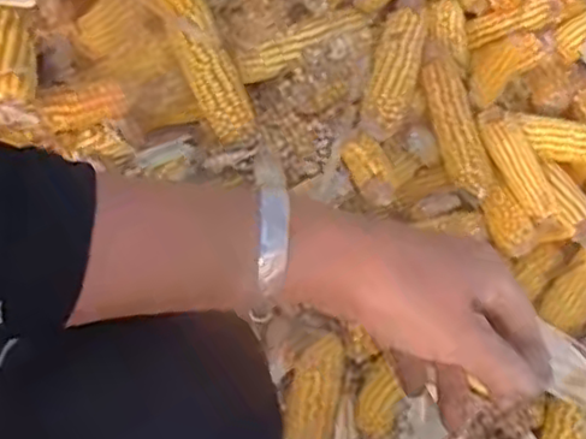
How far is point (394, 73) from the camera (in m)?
0.83
